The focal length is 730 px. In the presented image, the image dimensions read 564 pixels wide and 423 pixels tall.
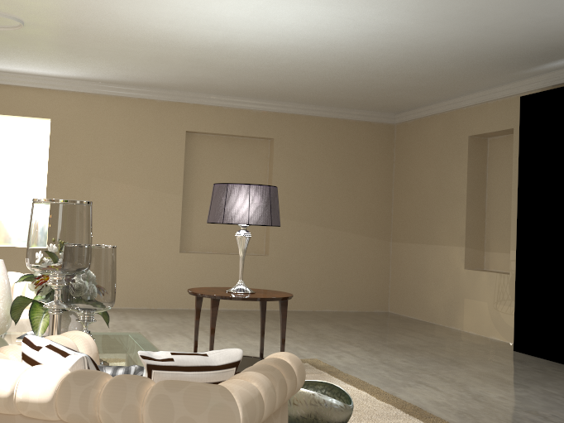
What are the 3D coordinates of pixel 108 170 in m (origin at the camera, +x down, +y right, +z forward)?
(-0.44, -1.84, 7.67)

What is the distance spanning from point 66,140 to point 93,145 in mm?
285

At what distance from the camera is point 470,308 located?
7.32 metres

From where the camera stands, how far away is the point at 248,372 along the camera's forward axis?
1889mm

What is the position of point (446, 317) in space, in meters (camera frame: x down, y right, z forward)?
(1.09, 1.69, 7.70)

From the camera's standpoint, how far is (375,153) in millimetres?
8771

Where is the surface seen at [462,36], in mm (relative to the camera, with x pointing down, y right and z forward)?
(-1260, 1295, 5298)

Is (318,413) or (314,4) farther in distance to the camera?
(314,4)

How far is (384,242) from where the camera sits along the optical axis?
28.9 feet

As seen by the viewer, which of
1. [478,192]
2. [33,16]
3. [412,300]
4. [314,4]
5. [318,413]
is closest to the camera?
[318,413]

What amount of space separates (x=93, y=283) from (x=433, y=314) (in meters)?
5.54

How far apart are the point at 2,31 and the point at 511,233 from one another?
15.5ft

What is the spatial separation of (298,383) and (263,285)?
6129 mm

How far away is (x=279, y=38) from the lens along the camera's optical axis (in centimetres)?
555

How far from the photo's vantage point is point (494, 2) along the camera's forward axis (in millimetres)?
4526

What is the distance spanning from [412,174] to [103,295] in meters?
5.94

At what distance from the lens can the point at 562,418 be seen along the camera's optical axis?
3991 millimetres

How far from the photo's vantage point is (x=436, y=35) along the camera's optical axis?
17.4ft

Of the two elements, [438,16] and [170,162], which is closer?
[438,16]

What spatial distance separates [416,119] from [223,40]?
3404 mm

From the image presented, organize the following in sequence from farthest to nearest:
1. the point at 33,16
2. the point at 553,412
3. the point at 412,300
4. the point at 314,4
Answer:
the point at 412,300 > the point at 33,16 > the point at 314,4 > the point at 553,412

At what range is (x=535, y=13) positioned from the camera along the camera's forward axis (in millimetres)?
4717

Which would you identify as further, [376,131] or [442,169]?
[376,131]
